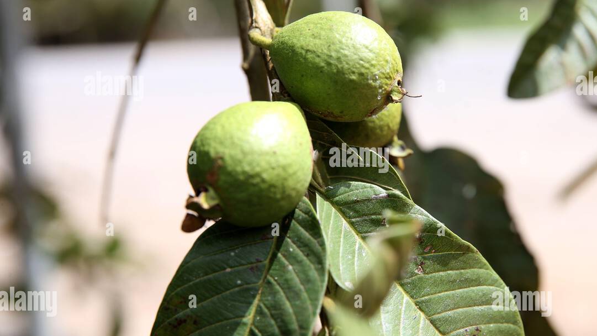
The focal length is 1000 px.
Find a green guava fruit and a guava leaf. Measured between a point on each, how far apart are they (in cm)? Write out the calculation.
Green guava fruit: at (337, 65), depth ≈ 31.7 cm
Guava leaf: at (495, 241), depth ≈ 47.5 cm
Gap across the image ≈ 9.6 cm
Depth gap = 47.5 - 31.7 = 15.8 cm
Total distance = √(gap across the image² + depth gap²) = √(9.6² + 15.8²) = 18.5 cm
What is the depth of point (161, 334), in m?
0.319
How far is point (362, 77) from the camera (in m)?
0.317
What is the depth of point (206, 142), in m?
0.309
